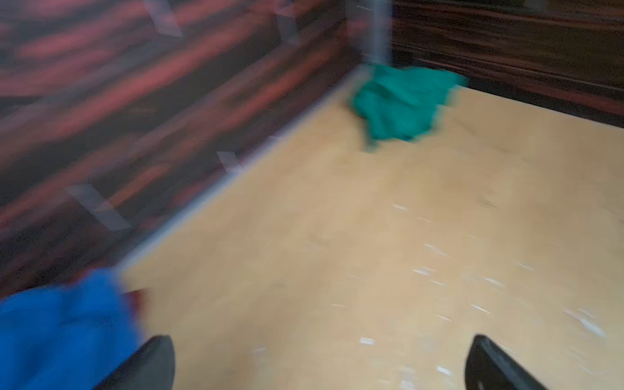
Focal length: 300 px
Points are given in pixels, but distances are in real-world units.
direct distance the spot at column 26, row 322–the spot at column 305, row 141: 52 centimetres
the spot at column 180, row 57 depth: 49 centimetres
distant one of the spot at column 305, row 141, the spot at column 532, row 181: the spot at column 305, row 141
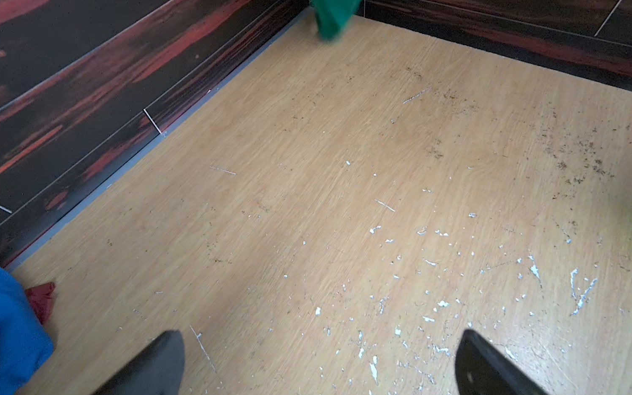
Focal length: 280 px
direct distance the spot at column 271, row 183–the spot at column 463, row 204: 27 centimetres
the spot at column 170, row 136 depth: 50 centimetres
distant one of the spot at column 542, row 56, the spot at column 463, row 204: the spot at column 542, row 56
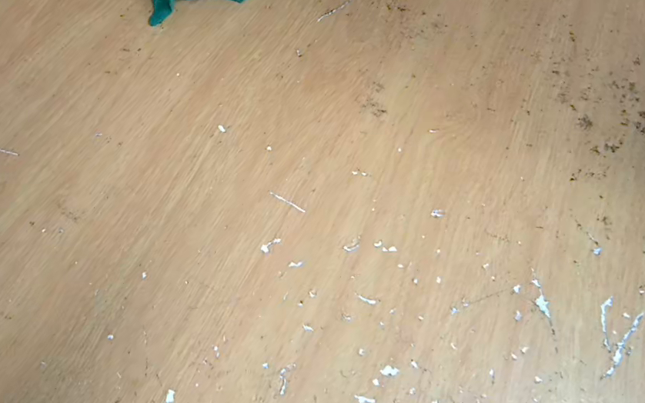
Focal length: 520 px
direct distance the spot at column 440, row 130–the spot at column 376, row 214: 10 centimetres
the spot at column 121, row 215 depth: 39 centimetres
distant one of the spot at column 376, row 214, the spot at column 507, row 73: the spot at column 507, row 73
